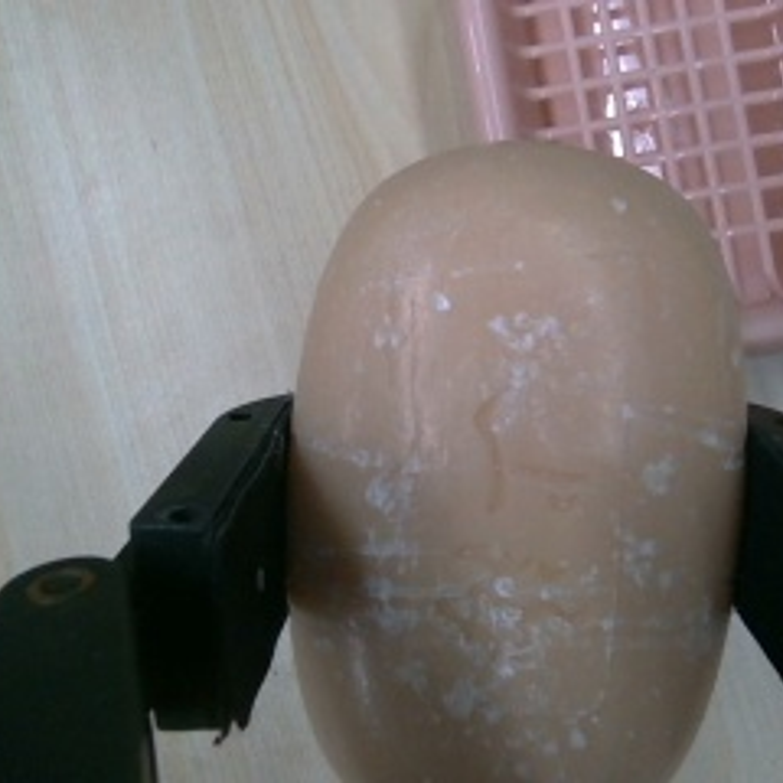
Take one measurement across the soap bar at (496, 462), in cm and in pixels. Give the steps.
Real span ~ 5.0 cm
Opposite edges: (295, 456), (738, 471)
Apparent span = sqrt((738 - 295)**2 + (471 - 456)**2) = 443 px
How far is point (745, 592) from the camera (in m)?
0.09
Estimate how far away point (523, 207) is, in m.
0.07
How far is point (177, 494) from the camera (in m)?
0.07
